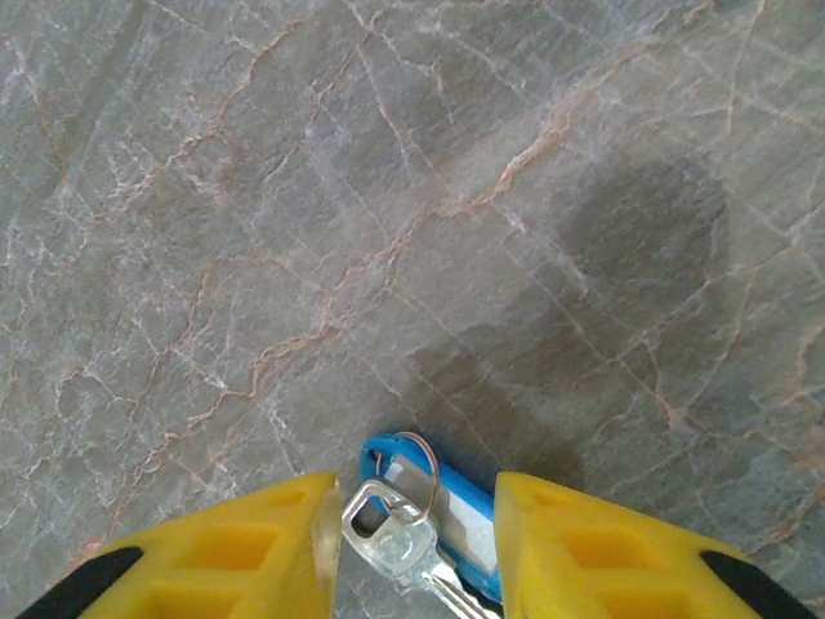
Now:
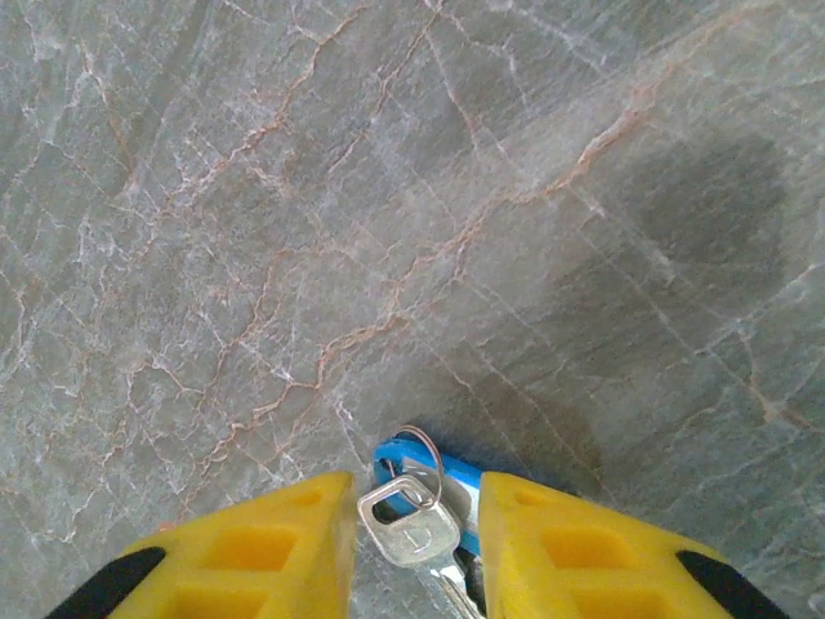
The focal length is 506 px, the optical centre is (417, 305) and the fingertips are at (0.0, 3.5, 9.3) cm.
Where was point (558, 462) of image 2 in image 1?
[483, 468]
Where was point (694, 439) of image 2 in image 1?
[607, 444]
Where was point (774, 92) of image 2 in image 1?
[672, 120]
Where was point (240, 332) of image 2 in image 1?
[174, 339]
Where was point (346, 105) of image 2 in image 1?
[281, 116]
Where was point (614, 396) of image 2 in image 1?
[534, 404]
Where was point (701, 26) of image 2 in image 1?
[609, 57]
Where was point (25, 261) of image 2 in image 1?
out of view
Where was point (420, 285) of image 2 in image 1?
[352, 295]
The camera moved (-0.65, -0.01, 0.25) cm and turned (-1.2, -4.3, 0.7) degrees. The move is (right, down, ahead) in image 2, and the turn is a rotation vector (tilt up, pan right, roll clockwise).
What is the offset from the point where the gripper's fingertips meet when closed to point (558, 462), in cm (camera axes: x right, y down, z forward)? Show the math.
Same point in image 1: (483, 468)
Lens distortion: small
Corrected for the turn = (483, 468) rotated by (1.2, 4.3, -0.7) degrees = (523, 457)
Disparity in x = 523 - 558 = -35 px
Pixels from centre = 523 - 417 = 106 px
Depth = (focal length * move right - pixels from centre * move ahead) / disparity = (506 * (-0.65) - 106 * 0.25) / (-35) = (-328.9 - 26.5) / (-35) = -355.4 / (-35) = 10.2 cm
Right of the camera = (x - centre x) * depth / focal length = (558 - 417) * 10.2 / 506 = 2.8 cm
Down from the camera = (y - centre y) * depth / focal length = (462 - 305) * 10.2 / 506 = 3.2 cm
From the fingertips = (right, down, depth) - fingertips = (2.8, 3.2, 10.2) - (0.0, 3.5, 9.3) = (2.8, -0.3, 0.9) cm
Is that point where the fingertips would close? maybe
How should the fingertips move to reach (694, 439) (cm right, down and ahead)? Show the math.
Same point in image 1: (607, 444)
Lens distortion: small
Corrected for the turn = (607, 444) rotated by (1.2, 4.3, -0.7) degrees = (652, 434)
Disparity in x = 652 - 694 = -42 px
Pixels from centre = 652 - 417 = 235 px
Depth = (focal length * move right - pixels from centre * move ahead) / disparity = (506 * (-0.65) - 235 * 0.25) / (-42) = (-328.9 - 58.75) / (-42) = -387.65 / (-42) = 9.2 cm
Right of the camera = (x - centre x) * depth / focal length = (694 - 417) * 9.2 / 506 = 5.0 cm
Down from the camera = (y - centre y) * depth / focal length = (439 - 305) * 9.2 / 506 = 2.4 cm
From the fingertips = (right, down, depth) - fingertips = (5.0, 2.4, 9.2) - (0.0, 3.5, 9.3) = (5.0, -1.1, -0.1) cm
Is that point where the fingertips would close? no
